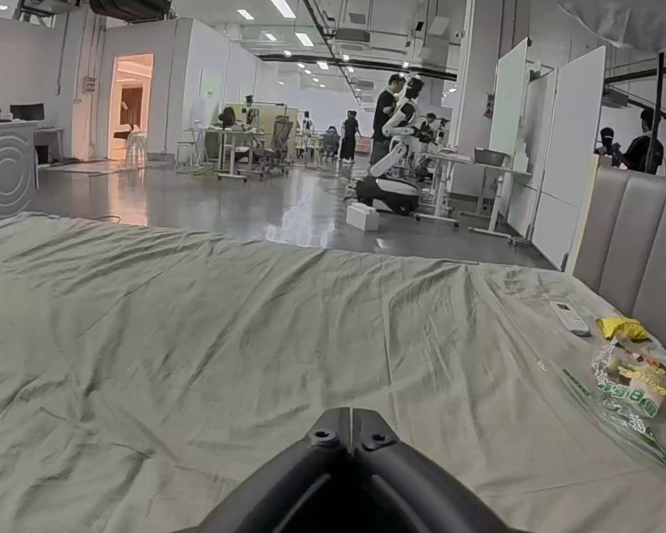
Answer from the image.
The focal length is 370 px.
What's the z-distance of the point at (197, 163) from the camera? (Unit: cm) 639.9 cm.
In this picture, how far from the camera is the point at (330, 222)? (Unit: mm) 3537 mm.
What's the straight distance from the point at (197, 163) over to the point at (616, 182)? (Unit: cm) 672.9 cm.
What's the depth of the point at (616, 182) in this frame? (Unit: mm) 775 mm.
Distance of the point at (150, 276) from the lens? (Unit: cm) 71.2 cm.
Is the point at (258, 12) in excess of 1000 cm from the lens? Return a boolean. False
